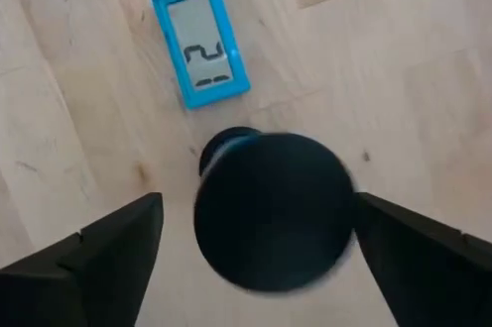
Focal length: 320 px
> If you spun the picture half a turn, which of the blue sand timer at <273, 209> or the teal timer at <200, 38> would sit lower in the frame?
the teal timer
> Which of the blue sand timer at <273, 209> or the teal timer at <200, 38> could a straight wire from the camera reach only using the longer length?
the teal timer
